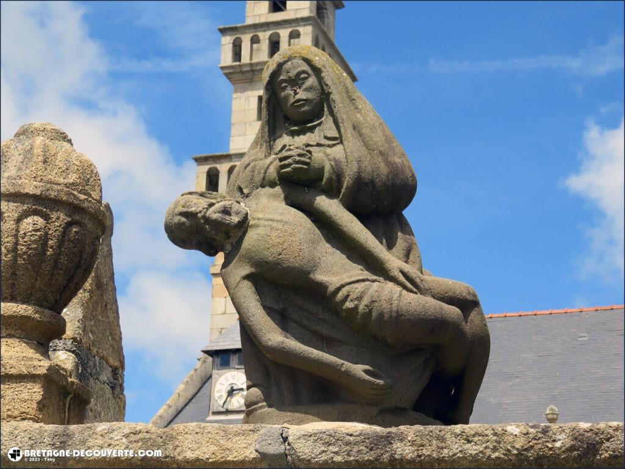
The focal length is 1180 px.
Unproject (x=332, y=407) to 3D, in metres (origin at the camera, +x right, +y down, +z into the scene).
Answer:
(0.11, 0.90, 6.09)

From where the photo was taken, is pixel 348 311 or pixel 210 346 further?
pixel 210 346

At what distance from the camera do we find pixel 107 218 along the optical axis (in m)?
7.19

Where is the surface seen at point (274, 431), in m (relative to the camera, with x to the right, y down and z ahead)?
(-0.19, 0.96, 5.72)

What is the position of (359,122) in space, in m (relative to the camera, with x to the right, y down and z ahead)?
(0.27, -0.65, 6.79)

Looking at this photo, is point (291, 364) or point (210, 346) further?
point (210, 346)

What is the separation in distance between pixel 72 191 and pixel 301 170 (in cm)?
132

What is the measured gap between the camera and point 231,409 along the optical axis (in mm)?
29469

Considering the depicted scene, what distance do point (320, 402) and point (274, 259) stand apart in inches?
31.2

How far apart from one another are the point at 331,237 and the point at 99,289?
2.54 m

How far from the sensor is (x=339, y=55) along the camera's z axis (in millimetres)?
58875

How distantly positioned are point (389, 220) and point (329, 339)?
0.90m

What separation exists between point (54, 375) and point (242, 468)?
1.37 meters

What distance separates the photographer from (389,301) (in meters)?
6.11

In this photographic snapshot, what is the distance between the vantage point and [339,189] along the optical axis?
6.64 meters

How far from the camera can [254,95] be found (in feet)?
183

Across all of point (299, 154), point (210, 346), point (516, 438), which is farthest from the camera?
point (210, 346)

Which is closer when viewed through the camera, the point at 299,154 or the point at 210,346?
the point at 299,154

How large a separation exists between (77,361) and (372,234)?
2450 millimetres

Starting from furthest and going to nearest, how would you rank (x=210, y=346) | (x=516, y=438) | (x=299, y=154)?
(x=210, y=346) → (x=299, y=154) → (x=516, y=438)

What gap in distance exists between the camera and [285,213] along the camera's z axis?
21.2ft

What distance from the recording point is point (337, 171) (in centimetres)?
663

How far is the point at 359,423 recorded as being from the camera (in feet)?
19.9
